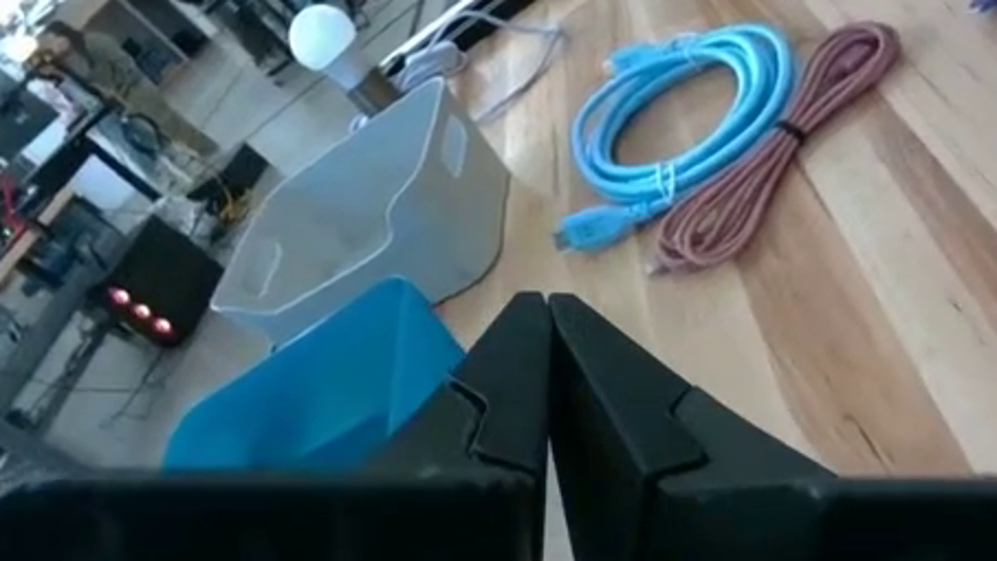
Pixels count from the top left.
Relative to where the hand is now, is the teal plastic bin at x=322, y=401 left or right?
1) right
2) left
Answer:
2
Please report the up or down distance, in the wrist camera image, between the gripper's pointing line and the teal plastic bin at x=322, y=401.
1) down: 7.4 inches
2) up: 7.4 inches
Answer:
1
How far is it, along the gripper's heading, from the fingertips to the teal plastic bin at x=322, y=401?
1) 21.7 inches
2) 46.7 inches
3) 10.0 inches
Answer:
3
